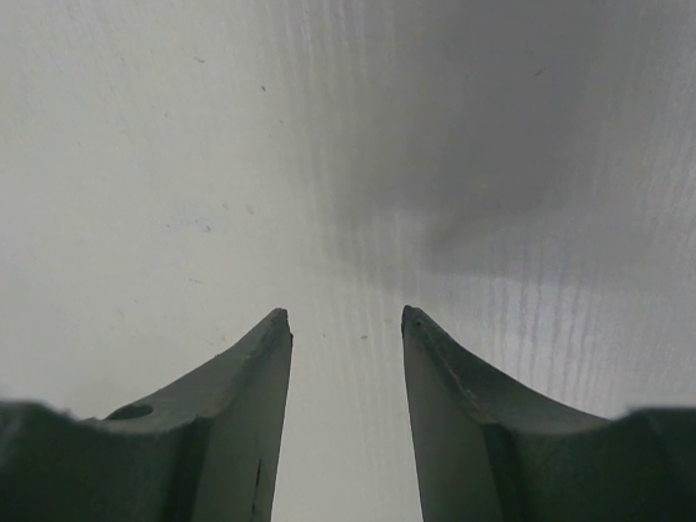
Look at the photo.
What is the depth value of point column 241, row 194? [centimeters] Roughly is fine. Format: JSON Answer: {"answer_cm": 18}
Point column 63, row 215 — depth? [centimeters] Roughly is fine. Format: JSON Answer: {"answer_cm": 25}
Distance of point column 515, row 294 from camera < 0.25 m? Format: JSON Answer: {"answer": true}
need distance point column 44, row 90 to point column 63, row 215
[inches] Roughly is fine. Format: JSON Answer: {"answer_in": 3}
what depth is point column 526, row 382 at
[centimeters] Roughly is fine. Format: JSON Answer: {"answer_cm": 17}
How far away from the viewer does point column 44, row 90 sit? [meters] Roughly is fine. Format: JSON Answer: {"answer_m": 0.20}
